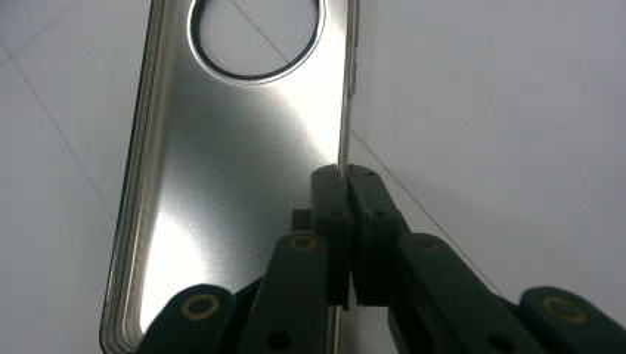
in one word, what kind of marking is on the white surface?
lines
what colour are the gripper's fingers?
black or very dark grey
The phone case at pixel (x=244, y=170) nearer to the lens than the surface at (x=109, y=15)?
yes
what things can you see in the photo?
a phone case, a gripper, a white surface with thin lines
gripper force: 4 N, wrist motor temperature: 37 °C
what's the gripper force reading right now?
the gripper force is 4 N.
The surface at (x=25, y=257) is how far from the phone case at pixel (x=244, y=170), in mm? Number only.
103
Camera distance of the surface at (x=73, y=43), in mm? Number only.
141
